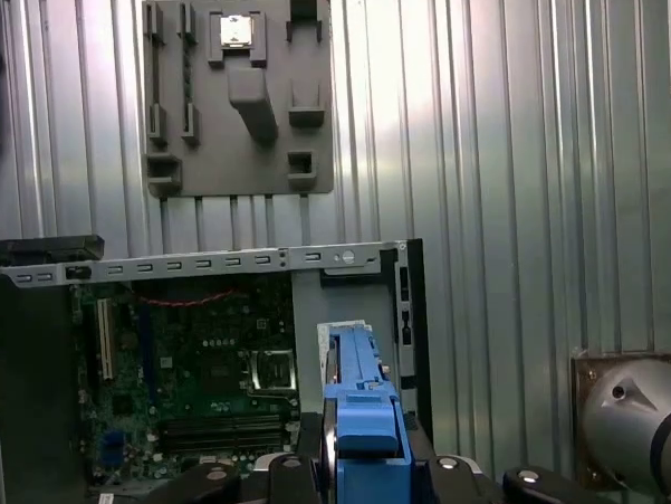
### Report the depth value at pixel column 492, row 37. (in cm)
Relative to the camera, pixel column 492, row 37 sits at a depth of 51.7 centimetres.

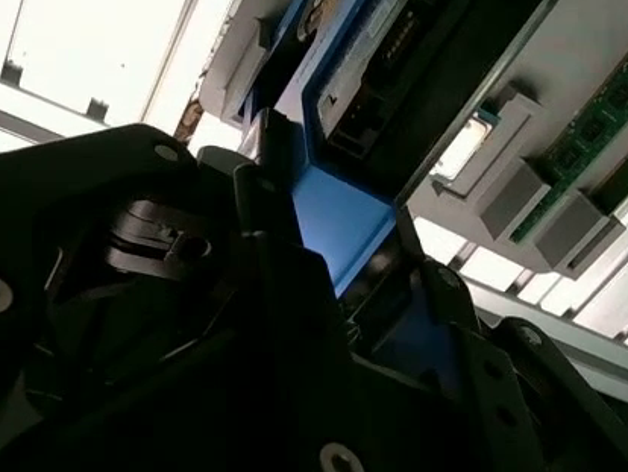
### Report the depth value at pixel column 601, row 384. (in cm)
Relative to the camera, pixel column 601, row 384 sits at a depth of 38.8 centimetres.

